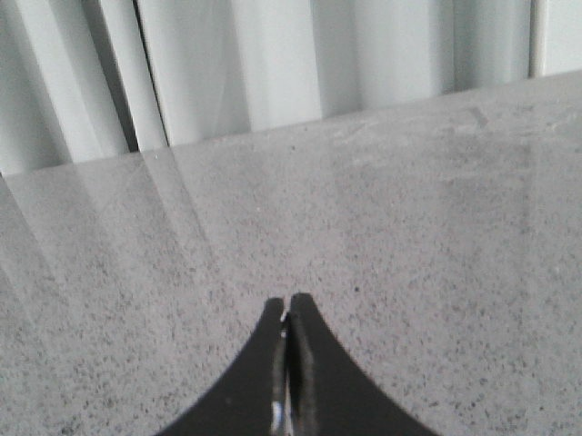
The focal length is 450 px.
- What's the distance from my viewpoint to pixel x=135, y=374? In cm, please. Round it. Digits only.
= 24
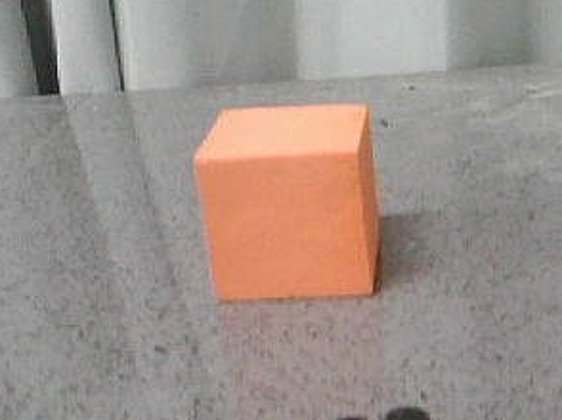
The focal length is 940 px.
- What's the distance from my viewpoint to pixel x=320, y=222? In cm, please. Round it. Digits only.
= 35
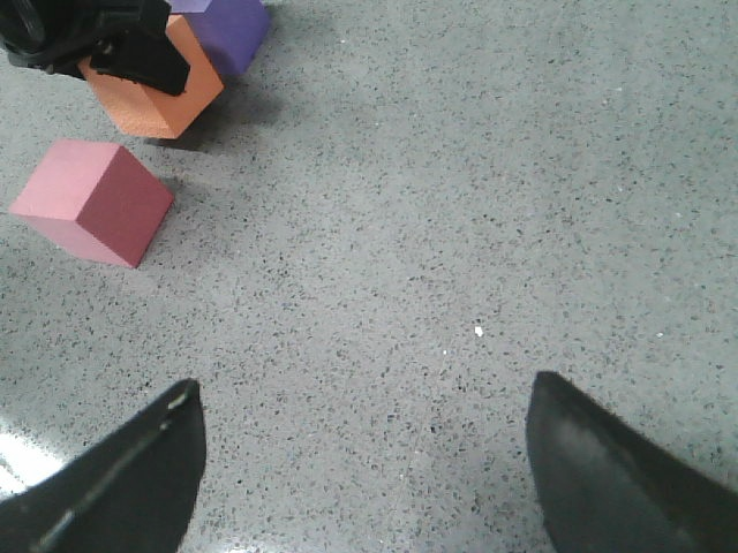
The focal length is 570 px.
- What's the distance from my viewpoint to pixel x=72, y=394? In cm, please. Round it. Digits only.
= 35
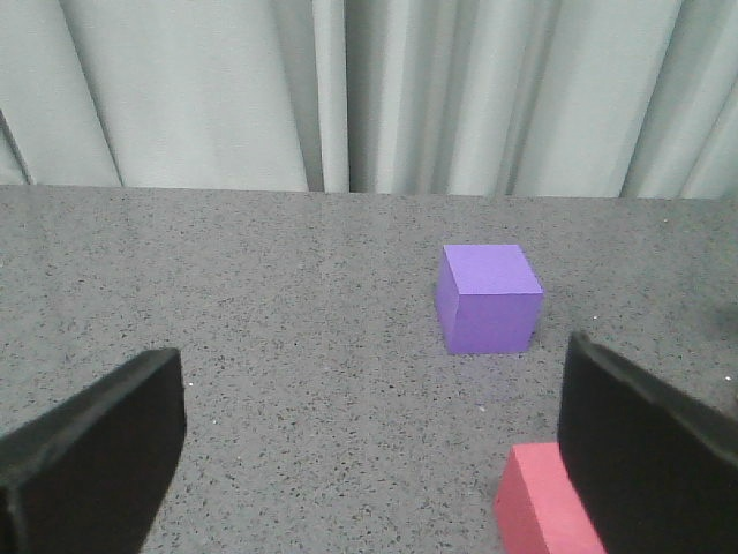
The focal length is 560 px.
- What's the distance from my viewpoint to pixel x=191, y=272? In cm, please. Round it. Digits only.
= 49
